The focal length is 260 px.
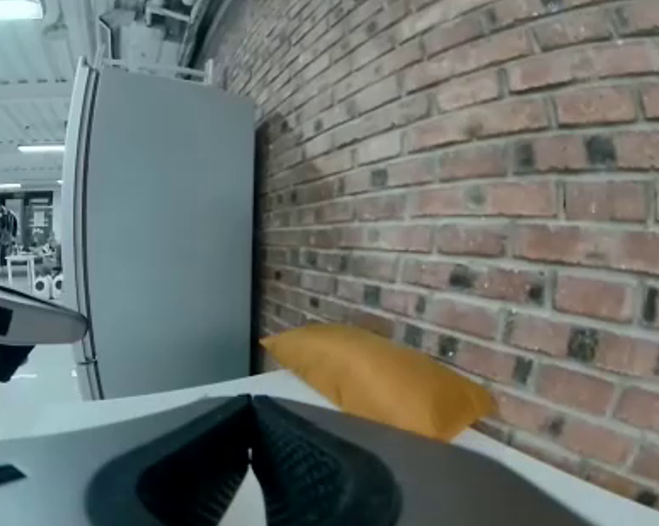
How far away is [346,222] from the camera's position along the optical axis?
59.1cm

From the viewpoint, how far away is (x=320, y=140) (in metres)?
0.639

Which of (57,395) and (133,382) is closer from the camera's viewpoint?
(133,382)

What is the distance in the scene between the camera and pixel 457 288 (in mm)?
417

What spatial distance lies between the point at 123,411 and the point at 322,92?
0.837 meters

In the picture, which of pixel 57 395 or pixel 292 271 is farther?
pixel 57 395

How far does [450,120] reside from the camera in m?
0.403

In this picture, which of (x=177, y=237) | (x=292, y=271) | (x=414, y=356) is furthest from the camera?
(x=292, y=271)

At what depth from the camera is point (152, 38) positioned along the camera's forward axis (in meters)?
1.242

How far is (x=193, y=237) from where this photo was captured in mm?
654

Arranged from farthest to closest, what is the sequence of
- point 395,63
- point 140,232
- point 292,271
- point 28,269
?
point 28,269
point 292,271
point 140,232
point 395,63

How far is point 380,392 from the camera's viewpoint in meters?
0.319

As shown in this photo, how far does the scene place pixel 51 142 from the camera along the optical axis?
2499 millimetres

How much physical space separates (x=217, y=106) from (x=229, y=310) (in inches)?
25.61

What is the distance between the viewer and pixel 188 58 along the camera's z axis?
1542mm

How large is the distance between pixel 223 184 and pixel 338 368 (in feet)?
2.000

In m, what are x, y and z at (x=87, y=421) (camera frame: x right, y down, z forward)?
(-0.351, 0.253, 0.238)

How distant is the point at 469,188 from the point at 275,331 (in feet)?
2.246

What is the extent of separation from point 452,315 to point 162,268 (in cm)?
68.1

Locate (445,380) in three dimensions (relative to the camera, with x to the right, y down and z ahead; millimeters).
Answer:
(164, 156, 337)

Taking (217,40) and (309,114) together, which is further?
(217,40)

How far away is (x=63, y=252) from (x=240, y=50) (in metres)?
1.223

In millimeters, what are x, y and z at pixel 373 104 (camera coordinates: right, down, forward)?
(107, -331, 510)
